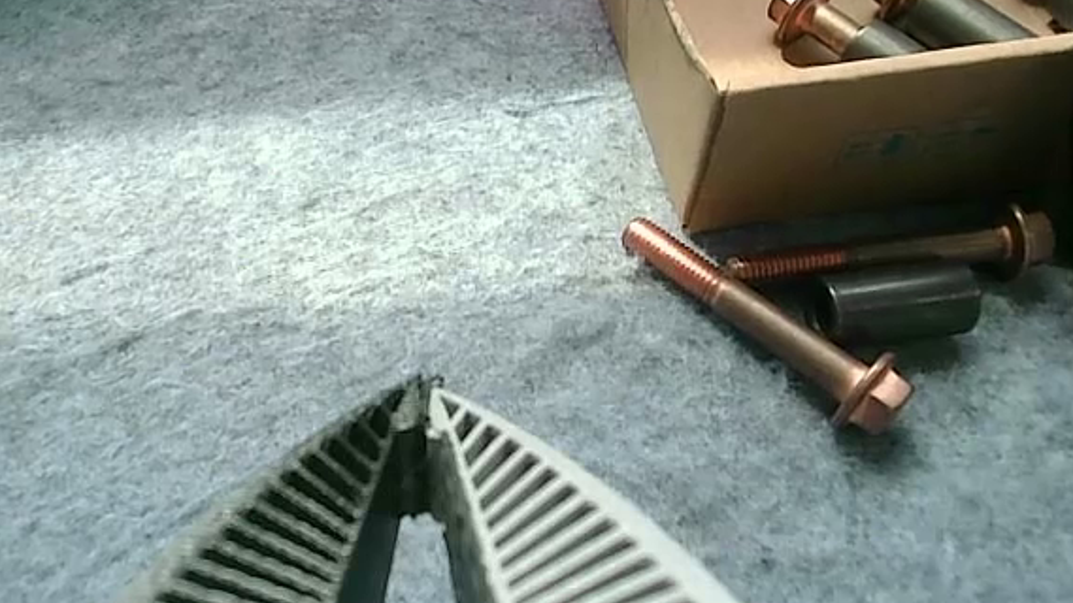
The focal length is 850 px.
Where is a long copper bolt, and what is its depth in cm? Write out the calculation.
Pixel: (762, 323)
Edges: (656, 272), (900, 409)
Apparent size = √((900 − 656)² + (409 − 272)²) = 280 px
Actual size ≈ 6.3 cm
Depth = focal length × actual size / apparent size = 850 × 6.3 / 280 = 19.1 cm
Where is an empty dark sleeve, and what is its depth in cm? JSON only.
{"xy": [900, 298], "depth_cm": 19.2}
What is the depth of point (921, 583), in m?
0.17
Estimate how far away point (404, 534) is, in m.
0.18
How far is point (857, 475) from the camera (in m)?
0.18
